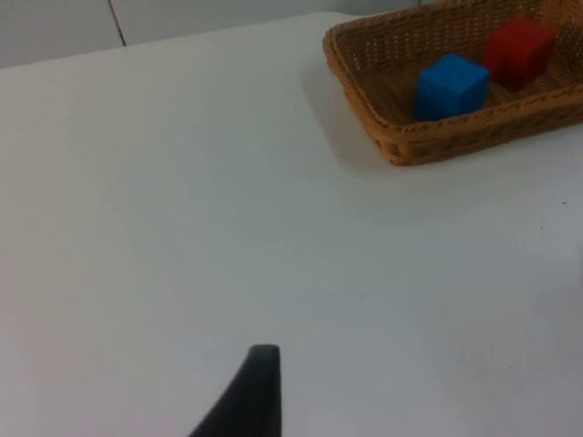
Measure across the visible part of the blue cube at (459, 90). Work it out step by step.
True size: about 7.0 cm
Edges: (417, 85), (487, 94)
Size in pixels = sqrt((487 - 417)^2 + (94 - 85)^2) = 71 px
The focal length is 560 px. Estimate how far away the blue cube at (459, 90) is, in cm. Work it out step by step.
Depth = focal length * true size / size in pixels = 560 * 7.0 / 71 = 55.2 cm
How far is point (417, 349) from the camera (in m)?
0.426
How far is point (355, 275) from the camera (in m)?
0.472
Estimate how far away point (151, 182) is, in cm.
56.0
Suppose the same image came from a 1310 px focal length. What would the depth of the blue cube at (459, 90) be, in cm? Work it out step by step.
Depth = focal length * true size / size in pixels = 1310 * 7.0 / 71 = 129.2 cm
